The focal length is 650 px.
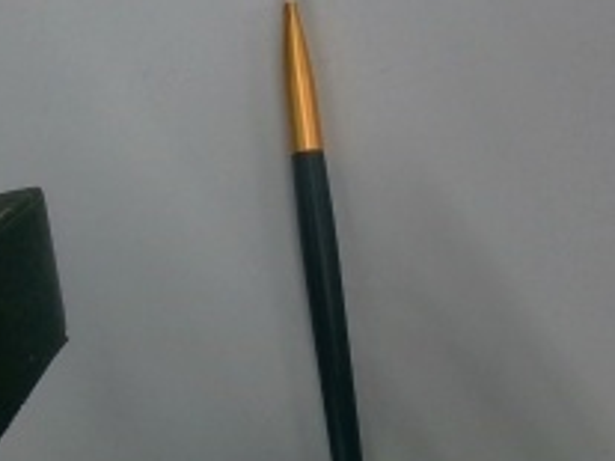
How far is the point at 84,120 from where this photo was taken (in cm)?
15.4

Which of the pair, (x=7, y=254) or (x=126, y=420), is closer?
(x=7, y=254)

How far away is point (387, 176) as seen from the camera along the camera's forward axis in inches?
5.89

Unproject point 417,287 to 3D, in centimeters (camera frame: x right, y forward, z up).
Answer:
(2.5, 14.6, -1.3)

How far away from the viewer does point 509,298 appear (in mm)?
145

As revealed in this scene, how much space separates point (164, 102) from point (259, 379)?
0.07 m

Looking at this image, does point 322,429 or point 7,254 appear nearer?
point 7,254

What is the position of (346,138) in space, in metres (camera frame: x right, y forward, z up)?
(0.009, 0.151, 0.022)

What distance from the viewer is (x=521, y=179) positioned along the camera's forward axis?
0.487 feet

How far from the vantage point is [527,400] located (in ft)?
0.46

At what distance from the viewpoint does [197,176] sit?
0.15 meters

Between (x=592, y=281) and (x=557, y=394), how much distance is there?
1.06 inches

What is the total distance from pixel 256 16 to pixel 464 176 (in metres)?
0.06

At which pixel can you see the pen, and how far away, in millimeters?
[325, 307], 142 millimeters

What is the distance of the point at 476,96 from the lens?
0.15 metres

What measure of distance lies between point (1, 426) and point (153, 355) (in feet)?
0.22

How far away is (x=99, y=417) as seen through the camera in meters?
0.14
